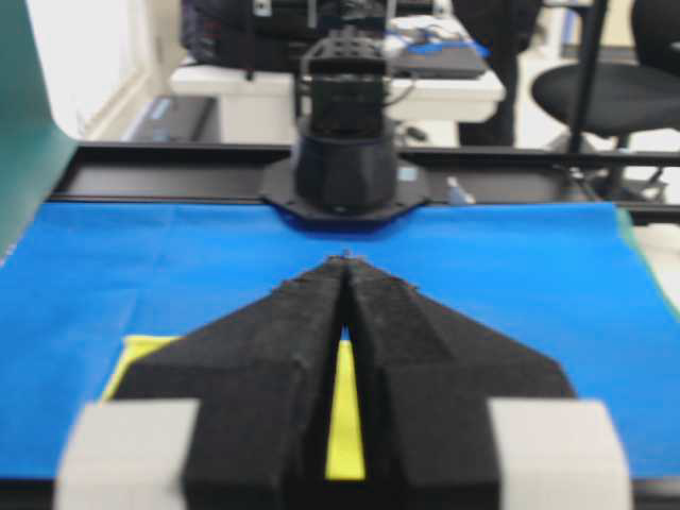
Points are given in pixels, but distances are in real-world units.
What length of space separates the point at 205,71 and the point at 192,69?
1.19 inches

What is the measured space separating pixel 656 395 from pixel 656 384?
1.6 centimetres

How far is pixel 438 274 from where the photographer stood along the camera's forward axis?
2.410 ft

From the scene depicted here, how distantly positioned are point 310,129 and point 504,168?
1.106 ft

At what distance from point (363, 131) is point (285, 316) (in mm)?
714

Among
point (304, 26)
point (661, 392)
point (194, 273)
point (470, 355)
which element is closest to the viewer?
point (470, 355)

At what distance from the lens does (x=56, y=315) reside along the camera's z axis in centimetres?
66.1

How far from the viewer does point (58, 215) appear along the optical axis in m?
0.849

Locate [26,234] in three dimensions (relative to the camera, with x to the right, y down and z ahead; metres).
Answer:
(-0.361, -0.020, 0.806)

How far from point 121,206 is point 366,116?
33.5 centimetres

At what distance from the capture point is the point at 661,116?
2.067 m

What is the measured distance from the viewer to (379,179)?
825 millimetres

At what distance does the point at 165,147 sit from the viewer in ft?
3.310

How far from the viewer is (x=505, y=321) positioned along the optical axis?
2.161 feet

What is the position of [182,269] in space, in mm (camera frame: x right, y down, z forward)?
(-160, 20, 740)

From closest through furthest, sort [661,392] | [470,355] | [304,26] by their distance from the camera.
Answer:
[470,355] < [661,392] < [304,26]

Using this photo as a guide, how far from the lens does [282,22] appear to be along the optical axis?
1367 millimetres

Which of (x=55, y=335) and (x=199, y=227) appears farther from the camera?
(x=199, y=227)

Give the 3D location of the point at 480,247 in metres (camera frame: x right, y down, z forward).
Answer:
(0.177, -0.004, 0.784)

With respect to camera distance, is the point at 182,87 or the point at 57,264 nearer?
the point at 57,264

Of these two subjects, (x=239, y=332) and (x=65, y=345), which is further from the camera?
(x=65, y=345)

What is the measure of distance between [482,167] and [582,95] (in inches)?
9.93

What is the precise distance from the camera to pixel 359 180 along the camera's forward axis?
2.657ft
